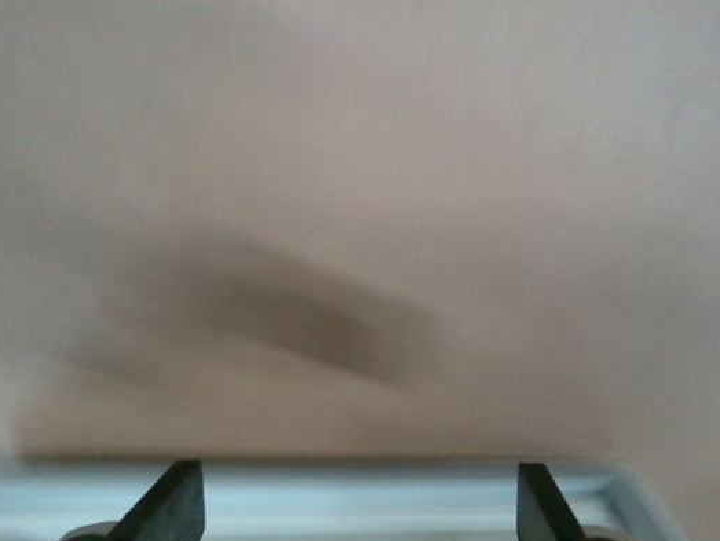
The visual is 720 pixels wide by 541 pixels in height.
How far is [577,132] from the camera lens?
175 millimetres

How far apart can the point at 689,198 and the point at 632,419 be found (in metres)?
0.10

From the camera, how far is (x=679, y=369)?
0.694 ft

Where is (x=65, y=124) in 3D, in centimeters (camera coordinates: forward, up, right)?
(17.5, 4.6, -9.2)

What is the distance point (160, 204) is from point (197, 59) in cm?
4.9

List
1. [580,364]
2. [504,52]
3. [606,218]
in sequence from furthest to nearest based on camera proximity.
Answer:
[580,364] > [606,218] > [504,52]

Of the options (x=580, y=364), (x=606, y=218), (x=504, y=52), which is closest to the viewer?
(x=504, y=52)

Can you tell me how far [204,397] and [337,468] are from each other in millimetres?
64

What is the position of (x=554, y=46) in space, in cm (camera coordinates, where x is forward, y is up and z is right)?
(16.5, 7.0, 6.1)

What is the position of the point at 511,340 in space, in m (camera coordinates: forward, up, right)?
(0.206, -0.028, 0.060)

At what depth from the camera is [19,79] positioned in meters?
0.17

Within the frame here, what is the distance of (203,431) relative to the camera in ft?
0.72

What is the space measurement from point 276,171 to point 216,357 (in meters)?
0.08

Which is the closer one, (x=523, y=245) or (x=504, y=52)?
(x=504, y=52)

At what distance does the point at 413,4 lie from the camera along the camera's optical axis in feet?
0.53

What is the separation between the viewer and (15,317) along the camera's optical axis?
200mm

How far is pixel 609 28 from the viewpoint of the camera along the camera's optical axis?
163mm

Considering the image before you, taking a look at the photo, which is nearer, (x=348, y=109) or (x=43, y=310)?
(x=348, y=109)

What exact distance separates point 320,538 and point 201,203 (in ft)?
0.46

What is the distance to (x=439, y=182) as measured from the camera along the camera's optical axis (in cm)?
18.2

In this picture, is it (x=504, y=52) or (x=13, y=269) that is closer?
(x=504, y=52)

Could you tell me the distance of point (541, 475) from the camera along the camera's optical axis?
0.439ft

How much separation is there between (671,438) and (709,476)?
0.04 meters
